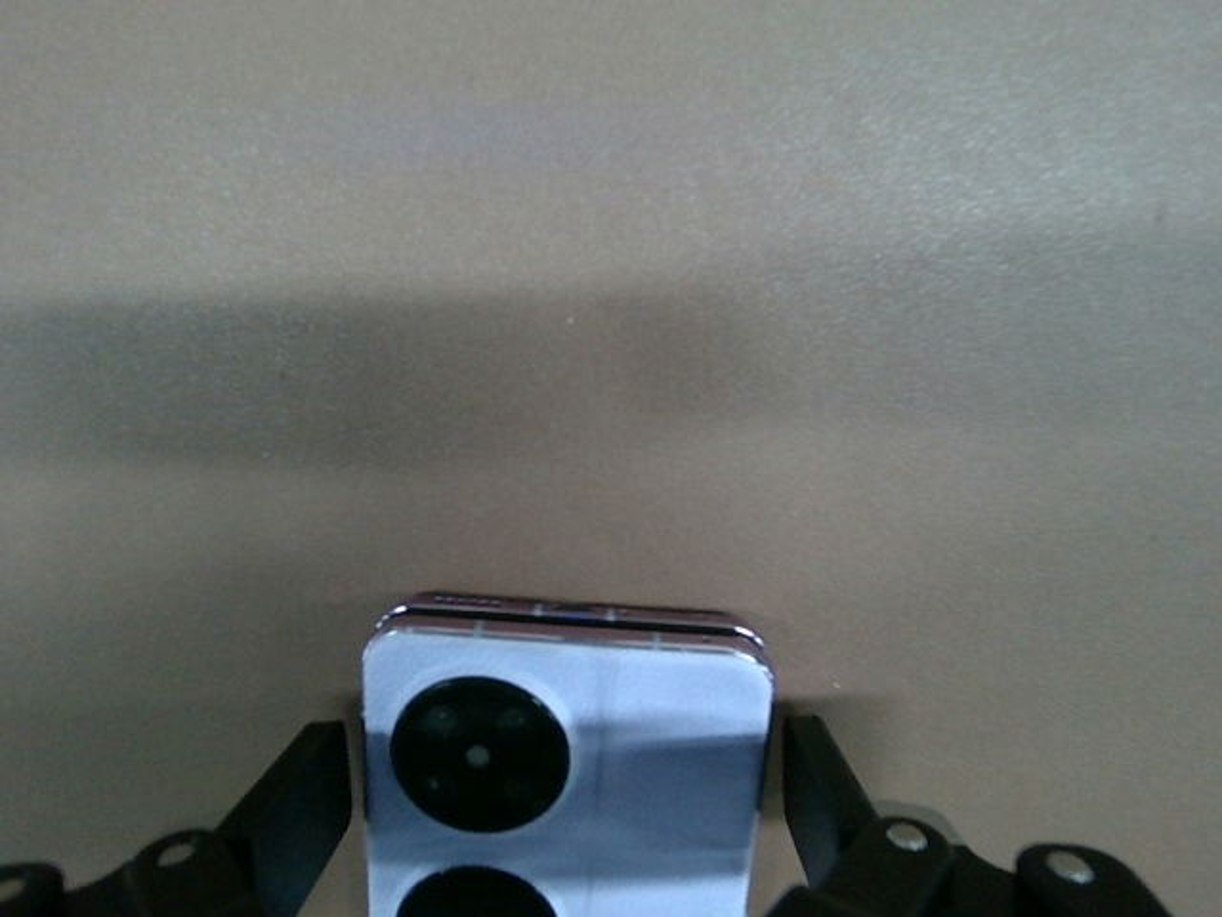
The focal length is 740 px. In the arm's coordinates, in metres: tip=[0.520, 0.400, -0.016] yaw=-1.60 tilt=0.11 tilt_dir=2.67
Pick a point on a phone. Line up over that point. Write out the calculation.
Phone: pixel (569, 774)
Where the gripper would land: (567, 730)
Error right in the image ≈ 0.004 m
Error up in the image ≈ 0.012 m (measured parallel to the ground, though from here the point appears below the landing spot)
Image right, in the arm's axes = (cos(yaw), sin(yaw)) = (cos(-1.60), sin(-1.60)) = (-0.029, -1.000)
Image up, in the arm's axes = (-sin(yaw), cos(yaw)) = (1.000, -0.029)
Move = error right × image right + error up × image up = 0.004 × (-0.029, -1.000) + 0.012 × (1.000, -0.029) = (0.012, -0.004) m
Target = tip + move = (0.520, 0.400) + (0.012, -0.004) = (0.532, 0.396) m
Distance to move = √(0.012² + (-0.004)²) = 0.013 m
Lined up before moving (within 0.02 m)? 0.013 < 0.02, so yes
